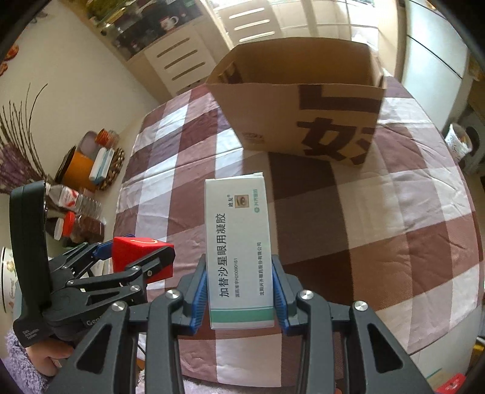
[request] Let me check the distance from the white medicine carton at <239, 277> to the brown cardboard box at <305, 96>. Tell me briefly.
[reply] About 7 inches apart.
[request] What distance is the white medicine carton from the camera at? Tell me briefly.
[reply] Its depth is about 4 inches.
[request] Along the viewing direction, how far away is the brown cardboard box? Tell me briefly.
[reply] About 7 inches from the camera.
